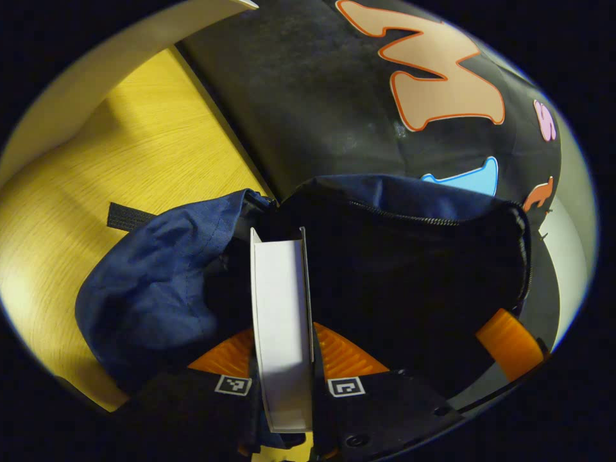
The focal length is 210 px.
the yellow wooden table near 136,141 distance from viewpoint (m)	0.152
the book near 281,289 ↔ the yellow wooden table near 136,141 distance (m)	0.242
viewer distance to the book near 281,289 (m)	0.110
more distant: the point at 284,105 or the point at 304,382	point at 284,105
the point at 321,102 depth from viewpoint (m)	0.300
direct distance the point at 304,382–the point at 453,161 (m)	0.511
